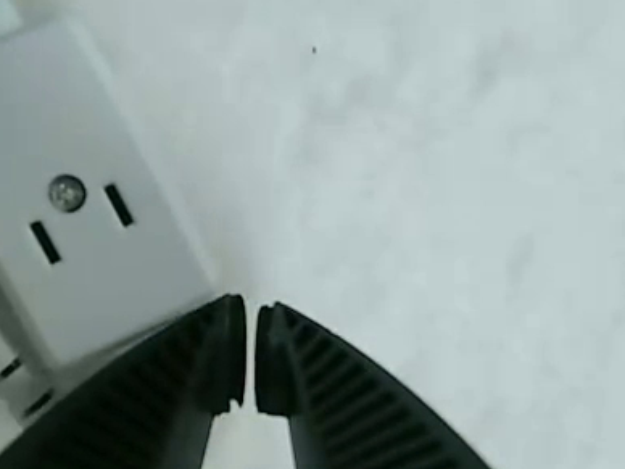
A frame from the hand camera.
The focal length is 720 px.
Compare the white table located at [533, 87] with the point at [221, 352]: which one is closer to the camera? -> the point at [221, 352]
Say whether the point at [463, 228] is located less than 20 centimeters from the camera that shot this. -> yes
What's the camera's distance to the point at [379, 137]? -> 13.7 centimeters
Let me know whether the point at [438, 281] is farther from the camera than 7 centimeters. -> yes
